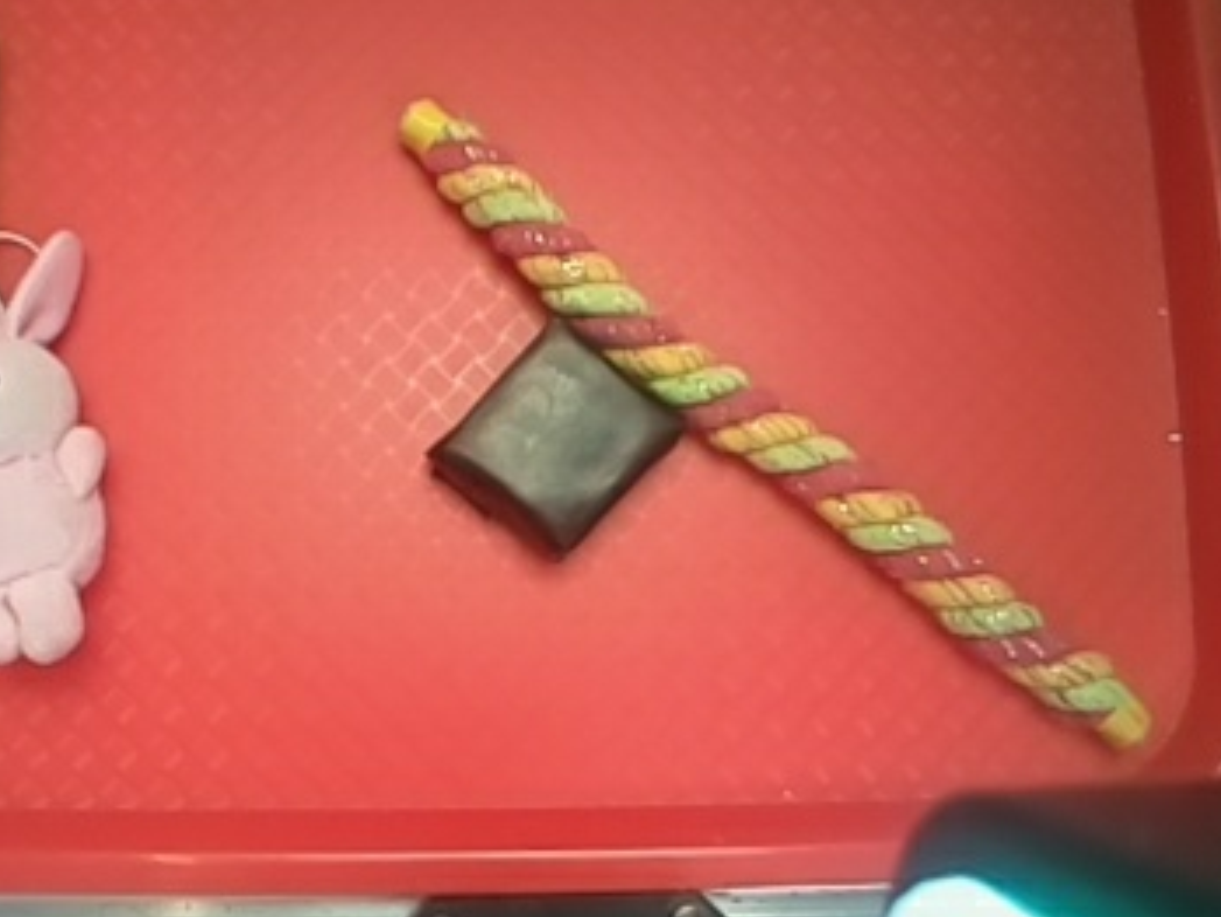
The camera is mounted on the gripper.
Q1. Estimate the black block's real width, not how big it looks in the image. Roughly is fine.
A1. 2 inches

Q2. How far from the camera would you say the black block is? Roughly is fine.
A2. 11 inches

